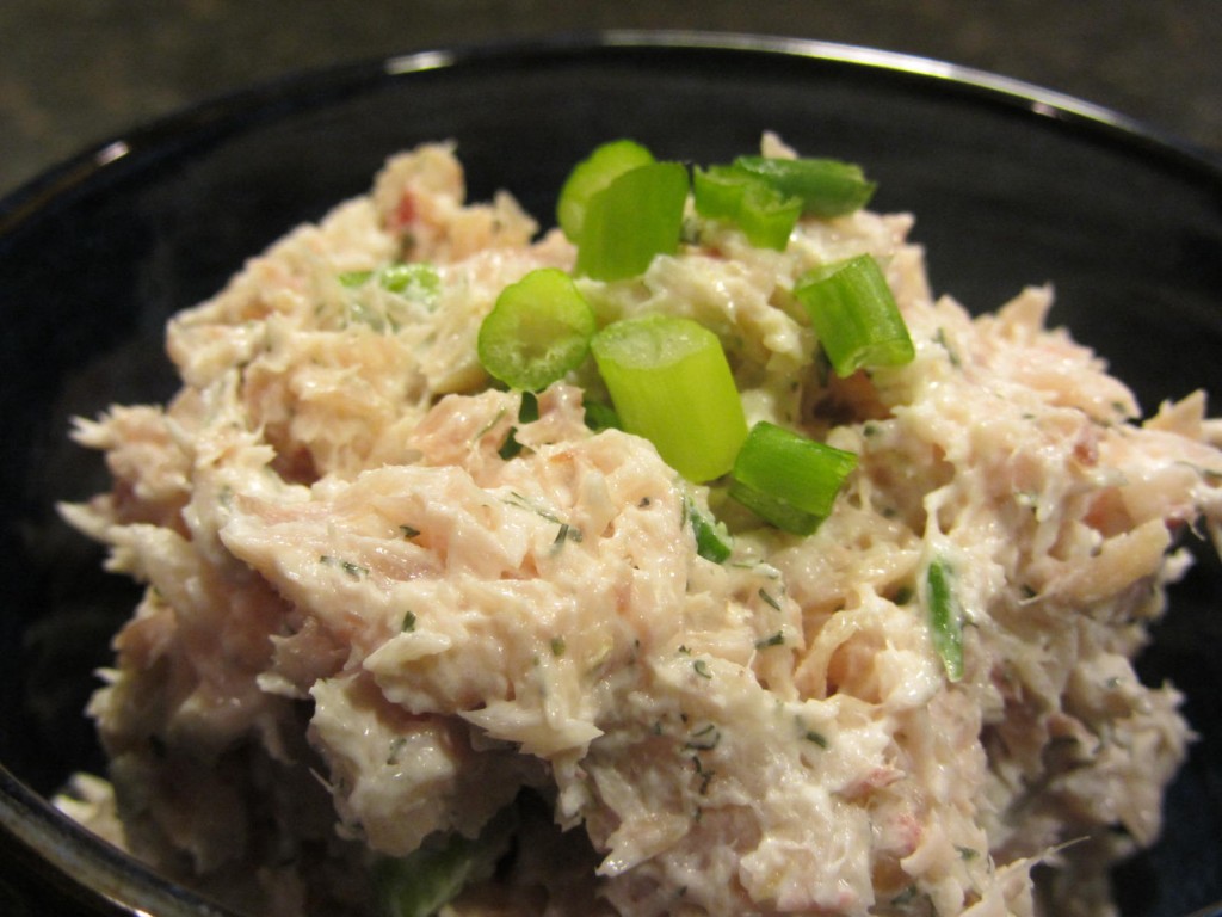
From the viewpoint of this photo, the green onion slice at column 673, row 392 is 10.6 cm away.
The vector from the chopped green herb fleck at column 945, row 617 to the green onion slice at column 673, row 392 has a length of 2.1 cm.
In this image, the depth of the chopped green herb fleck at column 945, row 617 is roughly 10.3 cm.
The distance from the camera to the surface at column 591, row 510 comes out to 9.9 cm.
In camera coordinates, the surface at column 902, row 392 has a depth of 11.1 cm.
